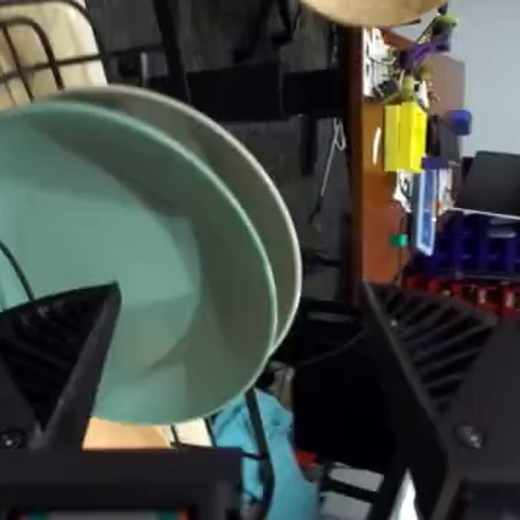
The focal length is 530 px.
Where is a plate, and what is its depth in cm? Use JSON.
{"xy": [91, 247], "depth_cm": 27.4}
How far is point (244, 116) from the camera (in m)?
1.424
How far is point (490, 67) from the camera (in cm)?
305.0
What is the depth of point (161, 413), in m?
0.287
